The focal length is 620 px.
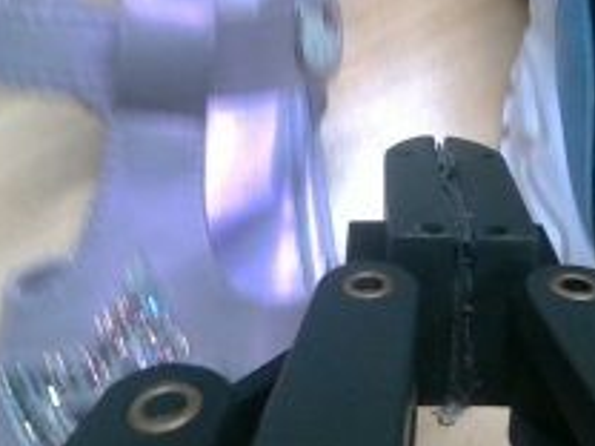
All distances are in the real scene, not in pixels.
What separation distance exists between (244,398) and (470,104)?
13.5cm

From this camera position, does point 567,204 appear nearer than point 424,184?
No

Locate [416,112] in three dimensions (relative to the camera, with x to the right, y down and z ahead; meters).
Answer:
(0.035, -0.032, 0.178)

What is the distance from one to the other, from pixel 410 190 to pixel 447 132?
89 mm

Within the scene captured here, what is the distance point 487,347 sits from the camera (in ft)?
0.273

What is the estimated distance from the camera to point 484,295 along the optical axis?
0.269ft

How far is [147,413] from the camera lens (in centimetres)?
6.5

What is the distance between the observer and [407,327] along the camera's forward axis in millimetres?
68

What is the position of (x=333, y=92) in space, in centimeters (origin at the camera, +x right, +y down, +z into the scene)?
(1.1, -3.8, 18.1)

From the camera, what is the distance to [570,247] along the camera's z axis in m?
0.141

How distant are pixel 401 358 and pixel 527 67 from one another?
5.05 inches

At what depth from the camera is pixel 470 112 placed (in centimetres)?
17.8

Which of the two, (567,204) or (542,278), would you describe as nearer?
(542,278)

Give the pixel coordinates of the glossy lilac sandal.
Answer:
(178, 201)

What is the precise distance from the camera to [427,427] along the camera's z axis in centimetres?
14.6

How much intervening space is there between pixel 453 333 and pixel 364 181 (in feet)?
0.297

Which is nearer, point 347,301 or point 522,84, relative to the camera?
point 347,301

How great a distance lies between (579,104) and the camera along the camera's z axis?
135mm
